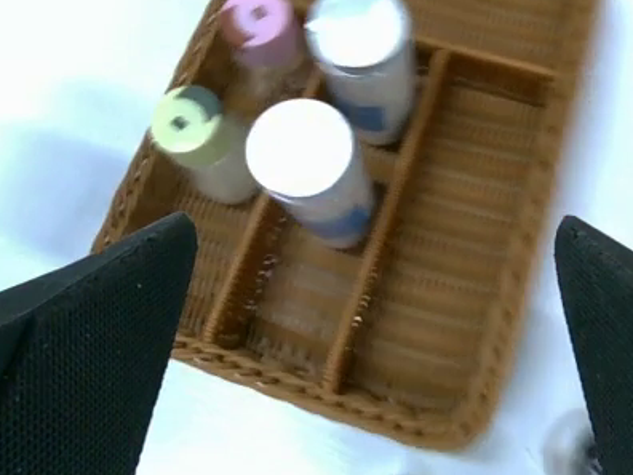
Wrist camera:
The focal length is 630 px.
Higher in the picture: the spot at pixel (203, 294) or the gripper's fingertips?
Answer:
the gripper's fingertips
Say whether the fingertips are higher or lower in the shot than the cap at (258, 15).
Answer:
lower
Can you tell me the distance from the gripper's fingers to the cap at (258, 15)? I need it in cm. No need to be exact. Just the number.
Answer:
31
